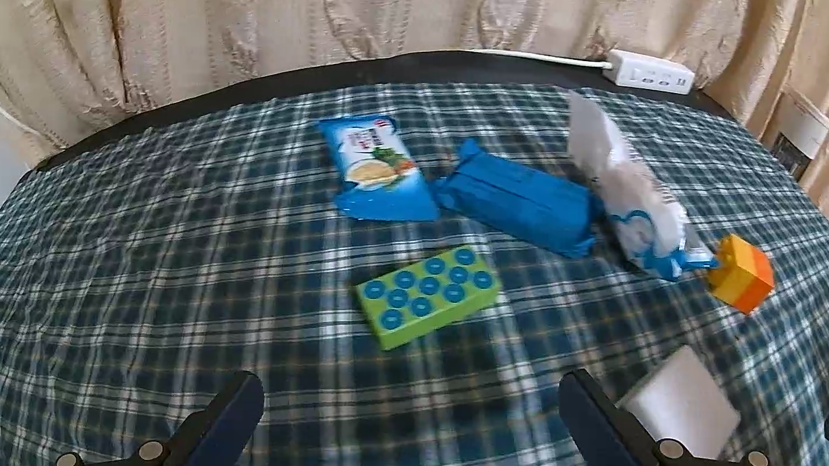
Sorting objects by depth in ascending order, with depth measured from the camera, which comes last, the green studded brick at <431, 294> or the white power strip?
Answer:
the white power strip
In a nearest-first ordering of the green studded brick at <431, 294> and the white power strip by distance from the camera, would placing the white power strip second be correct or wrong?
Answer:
correct
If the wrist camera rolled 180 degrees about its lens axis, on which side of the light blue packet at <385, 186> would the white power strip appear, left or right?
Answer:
left
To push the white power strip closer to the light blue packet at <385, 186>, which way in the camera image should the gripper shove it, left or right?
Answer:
left
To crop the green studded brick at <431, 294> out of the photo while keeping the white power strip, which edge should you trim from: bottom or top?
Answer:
bottom
